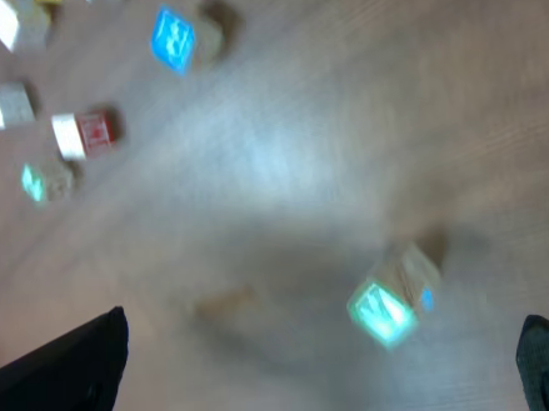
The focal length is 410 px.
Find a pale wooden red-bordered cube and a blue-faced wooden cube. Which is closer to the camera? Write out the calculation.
Pale wooden red-bordered cube: at (83, 130), depth: about 33.3 cm
Blue-faced wooden cube: at (174, 35), depth: about 25.8 cm
Compare the depths: 25.8 < 33.3
Closer: blue-faced wooden cube
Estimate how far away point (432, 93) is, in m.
0.23
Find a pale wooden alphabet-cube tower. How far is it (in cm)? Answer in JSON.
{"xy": [19, 19], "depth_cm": 32.0}
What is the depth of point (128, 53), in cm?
31.9
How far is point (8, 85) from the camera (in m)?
0.38
